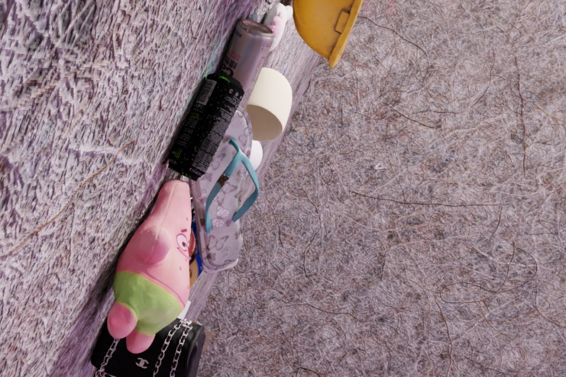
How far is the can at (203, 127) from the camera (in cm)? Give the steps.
Endpoints: (230, 77), (181, 174)
Actual span ≈ 13.8 cm
Span in pixels = √((230 − 181)² + (174 − 77)²) = 109 px
Focal length ≈ 700 px
Distance from the camera = focal length × actual span ÷ span in pixels = 700 × 13.8 ÷ 109 = 88.6 cm
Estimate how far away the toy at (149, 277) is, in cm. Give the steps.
Endpoints: (169, 180), (139, 353)
Actual span ≈ 22.9 cm
Span in pixels = √((169 − 139)² + (353 − 180)²) = 176 px
Distance from the camera = focal length × actual span ÷ span in pixels = 700 × 22.9 ÷ 176 = 91.1 cm
